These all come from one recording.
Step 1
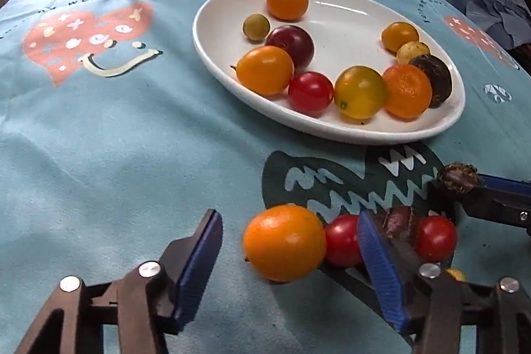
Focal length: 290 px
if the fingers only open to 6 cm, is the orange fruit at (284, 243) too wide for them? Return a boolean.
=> False
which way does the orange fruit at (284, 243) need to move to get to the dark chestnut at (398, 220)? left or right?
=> right
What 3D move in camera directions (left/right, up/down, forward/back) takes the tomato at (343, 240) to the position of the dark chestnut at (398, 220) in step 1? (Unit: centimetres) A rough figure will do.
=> right 3, up 1, back 0
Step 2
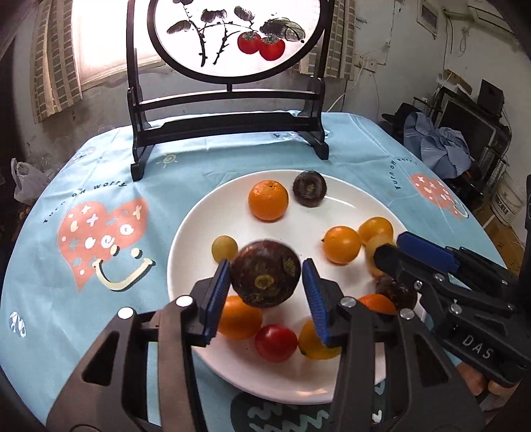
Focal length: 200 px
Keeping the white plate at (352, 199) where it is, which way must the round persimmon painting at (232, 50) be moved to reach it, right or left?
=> right
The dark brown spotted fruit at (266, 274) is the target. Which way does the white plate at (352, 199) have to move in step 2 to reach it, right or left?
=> left
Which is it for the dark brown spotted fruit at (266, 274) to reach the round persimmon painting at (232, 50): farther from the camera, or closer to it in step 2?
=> farther
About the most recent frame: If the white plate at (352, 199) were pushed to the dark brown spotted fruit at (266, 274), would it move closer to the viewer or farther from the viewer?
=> closer
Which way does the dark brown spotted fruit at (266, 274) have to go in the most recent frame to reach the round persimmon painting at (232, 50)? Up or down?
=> up
